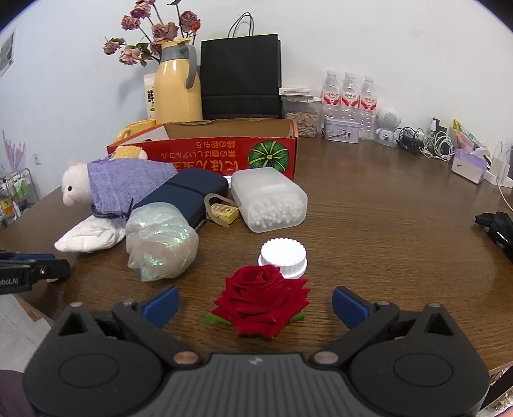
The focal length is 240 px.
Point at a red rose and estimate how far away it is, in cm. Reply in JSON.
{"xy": [261, 298], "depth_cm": 13.5}
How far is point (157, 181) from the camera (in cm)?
29.8
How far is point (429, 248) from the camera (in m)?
0.22
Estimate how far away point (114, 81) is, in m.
0.75
